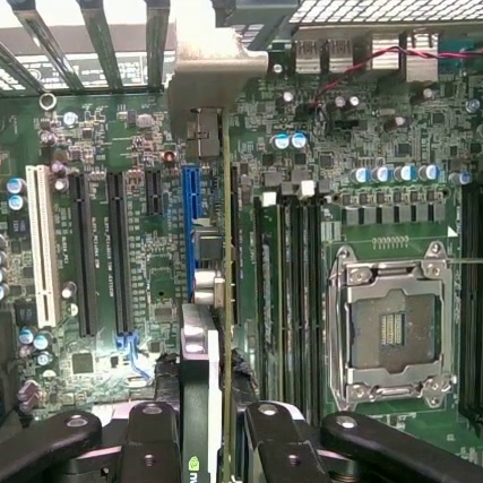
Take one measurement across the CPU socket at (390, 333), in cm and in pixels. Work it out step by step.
Actual size ≈ 8.3 cm
Endpoints: (388, 262), (392, 398)
Size in pixels = √((392 − 388)² + (398 − 262)²) = 136 px
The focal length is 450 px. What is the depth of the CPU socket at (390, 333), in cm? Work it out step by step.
Distance = focal length × actual size / size in pixels = 450 × 8.3 / 136 = 27.5 cm
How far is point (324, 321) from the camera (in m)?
0.260
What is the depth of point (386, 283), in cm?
25.8
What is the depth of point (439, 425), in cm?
27.4
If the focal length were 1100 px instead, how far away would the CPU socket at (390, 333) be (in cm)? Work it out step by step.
Distance = focal length × actual size / size in pixels = 1100 × 8.3 / 136 = 67.1 cm
